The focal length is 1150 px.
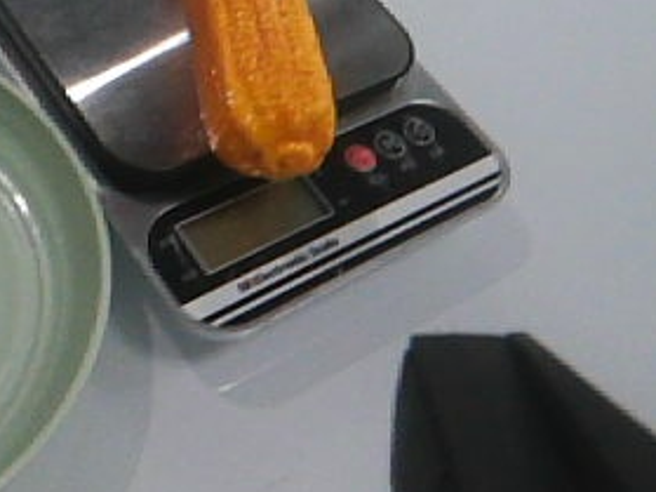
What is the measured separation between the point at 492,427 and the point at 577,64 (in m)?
0.433

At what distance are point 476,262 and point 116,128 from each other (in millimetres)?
145

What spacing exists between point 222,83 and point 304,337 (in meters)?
0.095

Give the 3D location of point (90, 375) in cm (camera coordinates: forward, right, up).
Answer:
(37.0, -7.6, -4.2)

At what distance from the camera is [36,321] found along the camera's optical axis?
362 millimetres

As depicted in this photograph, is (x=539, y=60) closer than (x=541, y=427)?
No

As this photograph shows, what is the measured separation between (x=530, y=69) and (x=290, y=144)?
0.605 ft

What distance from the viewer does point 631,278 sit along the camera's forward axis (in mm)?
455

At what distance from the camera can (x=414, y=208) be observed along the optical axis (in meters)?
0.413

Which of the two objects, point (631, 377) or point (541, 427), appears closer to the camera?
point (541, 427)

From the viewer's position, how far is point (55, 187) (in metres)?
0.378

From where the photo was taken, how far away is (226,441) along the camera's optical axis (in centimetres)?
37.1

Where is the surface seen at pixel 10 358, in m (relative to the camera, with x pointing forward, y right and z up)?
(0.354, -0.098, -0.035)

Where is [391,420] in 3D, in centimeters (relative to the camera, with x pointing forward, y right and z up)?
(39.2, 2.0, -5.7)

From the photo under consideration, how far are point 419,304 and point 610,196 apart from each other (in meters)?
0.104

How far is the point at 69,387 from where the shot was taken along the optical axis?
1.097 ft

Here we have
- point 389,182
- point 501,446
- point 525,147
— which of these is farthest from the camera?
point 525,147

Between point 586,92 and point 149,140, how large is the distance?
0.213 metres

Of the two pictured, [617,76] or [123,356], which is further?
[617,76]

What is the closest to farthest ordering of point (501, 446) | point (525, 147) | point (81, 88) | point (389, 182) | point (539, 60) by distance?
point (501, 446), point (81, 88), point (389, 182), point (525, 147), point (539, 60)

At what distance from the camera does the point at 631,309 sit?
1.463 ft

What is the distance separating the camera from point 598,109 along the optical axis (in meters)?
0.502

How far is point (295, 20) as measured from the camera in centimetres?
37.6
